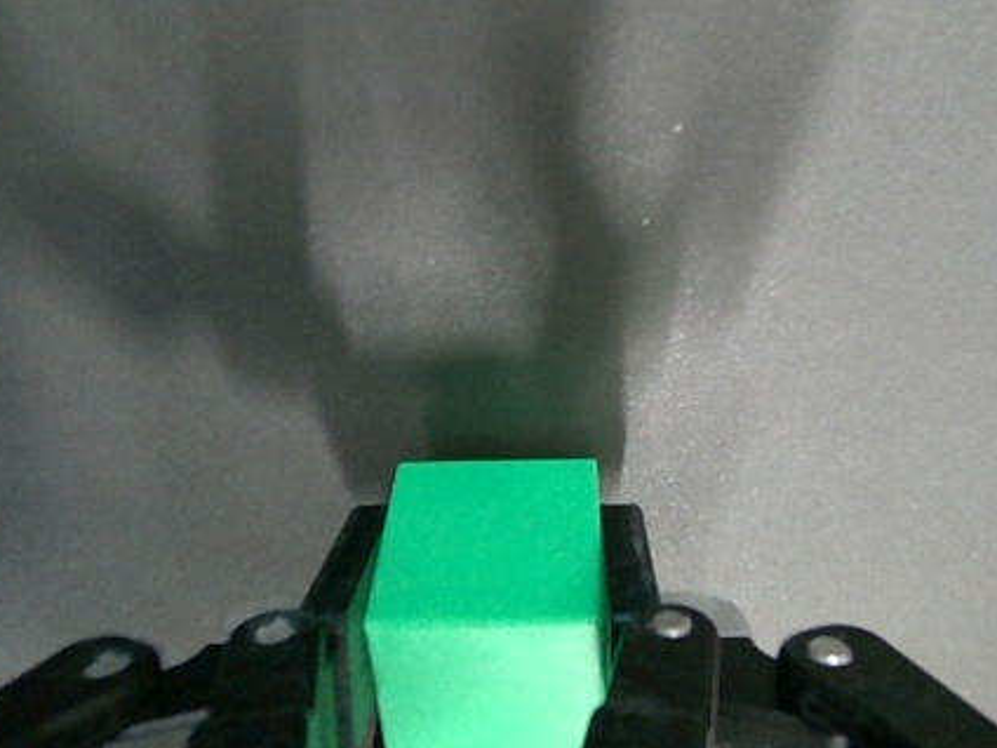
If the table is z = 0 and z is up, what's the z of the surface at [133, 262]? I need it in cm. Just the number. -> 0.0
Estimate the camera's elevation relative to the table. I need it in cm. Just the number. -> 12.4
